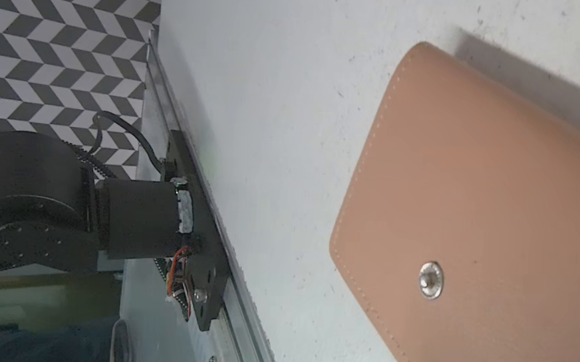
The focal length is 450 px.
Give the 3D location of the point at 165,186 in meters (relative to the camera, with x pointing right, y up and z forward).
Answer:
(-0.100, -0.006, 0.419)

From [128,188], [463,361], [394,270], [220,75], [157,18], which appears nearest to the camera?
[463,361]

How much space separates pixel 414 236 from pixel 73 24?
0.635m

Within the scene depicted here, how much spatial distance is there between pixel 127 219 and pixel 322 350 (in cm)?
23.9

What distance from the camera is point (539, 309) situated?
83mm

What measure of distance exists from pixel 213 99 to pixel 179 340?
227 millimetres

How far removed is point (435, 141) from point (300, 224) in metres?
0.125

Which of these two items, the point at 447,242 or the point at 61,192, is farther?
the point at 61,192

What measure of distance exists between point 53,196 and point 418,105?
0.303 metres

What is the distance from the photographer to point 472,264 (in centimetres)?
10.1

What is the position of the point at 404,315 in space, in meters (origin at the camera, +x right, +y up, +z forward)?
(0.033, -0.036, 0.121)

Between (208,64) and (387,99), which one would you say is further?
(208,64)

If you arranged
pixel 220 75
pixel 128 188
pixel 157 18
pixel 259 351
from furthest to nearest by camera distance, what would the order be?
pixel 157 18 → pixel 128 188 → pixel 220 75 → pixel 259 351

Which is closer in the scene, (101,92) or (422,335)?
(422,335)

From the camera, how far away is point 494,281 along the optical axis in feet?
0.309

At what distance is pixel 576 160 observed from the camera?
8.0 centimetres

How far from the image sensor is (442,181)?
11.2 centimetres

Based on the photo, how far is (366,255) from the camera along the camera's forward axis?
0.459 feet

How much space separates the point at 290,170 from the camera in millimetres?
243

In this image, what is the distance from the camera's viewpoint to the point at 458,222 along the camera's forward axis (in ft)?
0.348

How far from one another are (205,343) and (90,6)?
0.450 m

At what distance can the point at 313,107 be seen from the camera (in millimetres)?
221

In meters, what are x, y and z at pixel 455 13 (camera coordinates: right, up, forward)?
(0.053, 0.050, 0.137)
